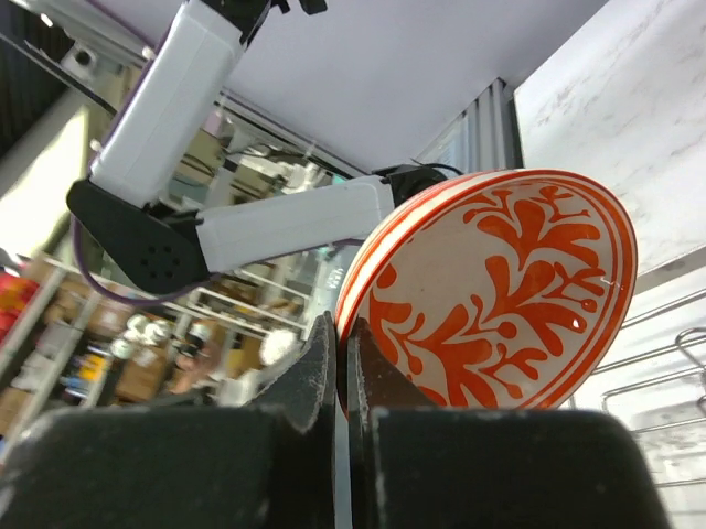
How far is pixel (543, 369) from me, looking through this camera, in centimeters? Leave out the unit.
17.9

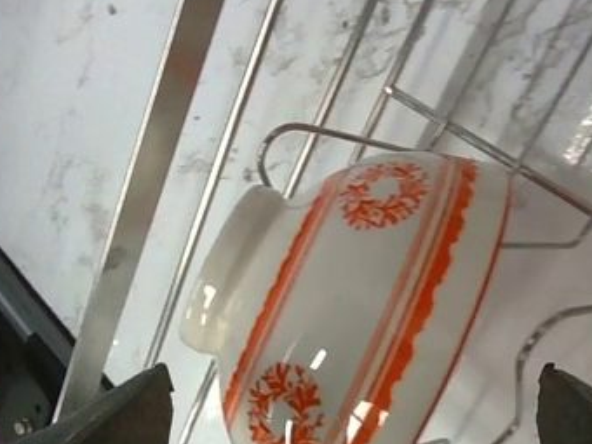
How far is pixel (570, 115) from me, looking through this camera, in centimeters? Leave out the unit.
23.0

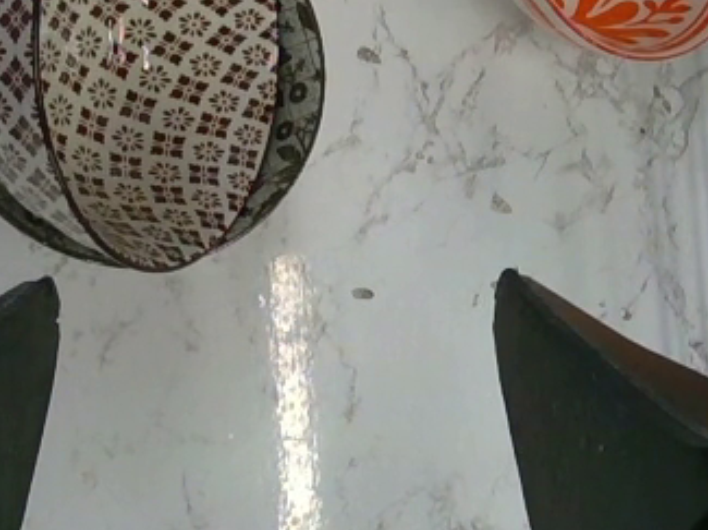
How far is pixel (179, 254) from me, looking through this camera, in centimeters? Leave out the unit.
23.5

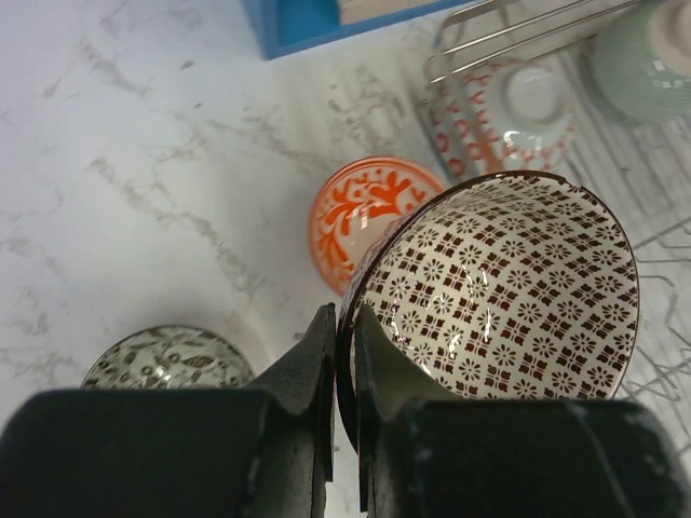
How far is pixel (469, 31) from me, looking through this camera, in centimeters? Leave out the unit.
40.4

